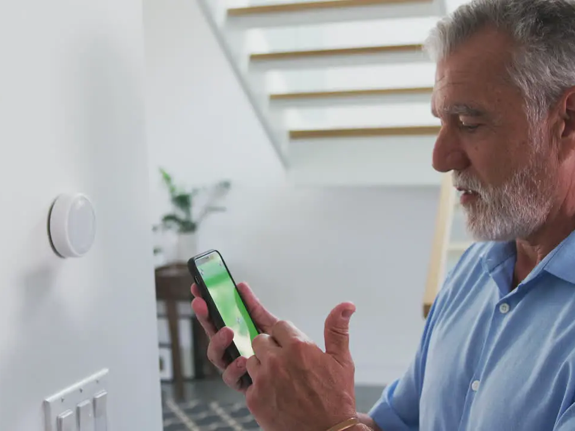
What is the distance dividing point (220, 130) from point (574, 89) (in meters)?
3.03

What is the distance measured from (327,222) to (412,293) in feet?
1.78

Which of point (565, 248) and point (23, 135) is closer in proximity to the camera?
point (23, 135)

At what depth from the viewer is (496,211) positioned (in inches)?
37.5

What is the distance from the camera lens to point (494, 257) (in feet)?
3.39

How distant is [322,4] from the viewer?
2.68 m

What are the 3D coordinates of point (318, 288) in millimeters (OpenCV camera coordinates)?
(157, 369, 3814)

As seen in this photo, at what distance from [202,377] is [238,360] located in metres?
2.98

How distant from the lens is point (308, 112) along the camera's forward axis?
3662mm

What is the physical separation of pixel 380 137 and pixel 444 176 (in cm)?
44

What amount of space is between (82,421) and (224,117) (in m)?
3.09

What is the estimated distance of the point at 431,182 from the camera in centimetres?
321

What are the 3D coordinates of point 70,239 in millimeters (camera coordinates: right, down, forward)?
(-222, 25, 771)

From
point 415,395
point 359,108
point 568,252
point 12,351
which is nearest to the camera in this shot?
point 12,351

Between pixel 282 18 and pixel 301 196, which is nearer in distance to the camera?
pixel 282 18

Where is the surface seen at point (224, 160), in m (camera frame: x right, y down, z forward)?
(-0.32, -0.28, 3.85)

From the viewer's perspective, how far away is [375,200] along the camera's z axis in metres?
3.68

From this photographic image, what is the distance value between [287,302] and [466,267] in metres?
2.81

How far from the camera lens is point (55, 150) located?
30.6 inches

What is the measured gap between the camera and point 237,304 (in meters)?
1.01

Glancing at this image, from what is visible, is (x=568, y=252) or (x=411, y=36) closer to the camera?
(x=568, y=252)

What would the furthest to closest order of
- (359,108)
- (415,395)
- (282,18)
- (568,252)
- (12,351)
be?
(359,108) > (282,18) > (415,395) > (568,252) > (12,351)

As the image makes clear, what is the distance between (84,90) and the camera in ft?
2.72
